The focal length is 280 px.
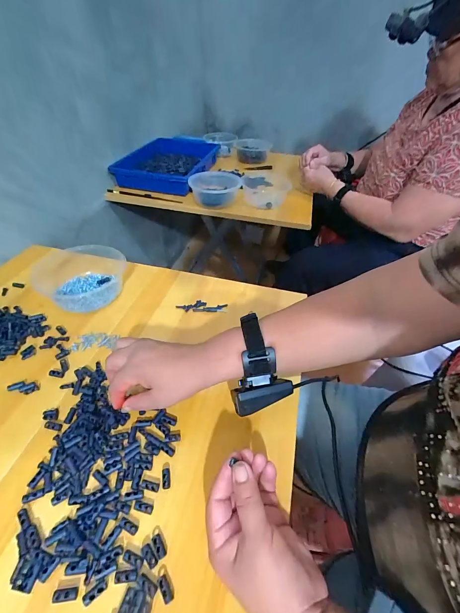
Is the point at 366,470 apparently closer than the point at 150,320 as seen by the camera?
Yes

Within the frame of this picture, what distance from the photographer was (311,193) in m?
0.848

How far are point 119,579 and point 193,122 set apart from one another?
1639 millimetres

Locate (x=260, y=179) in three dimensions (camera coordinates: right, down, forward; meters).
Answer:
(0.097, -0.410, 0.914)

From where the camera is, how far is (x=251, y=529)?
0.715 ft

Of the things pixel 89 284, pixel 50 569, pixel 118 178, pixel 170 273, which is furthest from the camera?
pixel 118 178

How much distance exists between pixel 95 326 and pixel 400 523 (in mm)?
430

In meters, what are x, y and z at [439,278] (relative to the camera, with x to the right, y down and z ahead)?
(0.168, -0.022, 0.227)

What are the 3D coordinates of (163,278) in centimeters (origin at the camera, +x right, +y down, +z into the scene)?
(-12.7, -5.3, 53.8)

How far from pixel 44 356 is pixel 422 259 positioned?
1.534ft

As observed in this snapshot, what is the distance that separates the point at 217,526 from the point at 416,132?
0.879 meters

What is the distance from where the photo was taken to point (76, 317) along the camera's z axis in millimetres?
451

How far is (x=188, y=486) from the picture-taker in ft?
0.970

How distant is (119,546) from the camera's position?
255 millimetres

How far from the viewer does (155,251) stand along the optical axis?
1.163m

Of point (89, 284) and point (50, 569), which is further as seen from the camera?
point (89, 284)

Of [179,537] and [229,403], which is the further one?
[229,403]

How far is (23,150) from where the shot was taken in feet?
1.761

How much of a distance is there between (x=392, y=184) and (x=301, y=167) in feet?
0.881

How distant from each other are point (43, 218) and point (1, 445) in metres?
0.469

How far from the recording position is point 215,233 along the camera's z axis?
4.261 ft

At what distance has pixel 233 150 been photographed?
1.006 metres

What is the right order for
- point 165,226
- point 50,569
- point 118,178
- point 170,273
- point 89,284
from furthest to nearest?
point 165,226
point 118,178
point 170,273
point 89,284
point 50,569
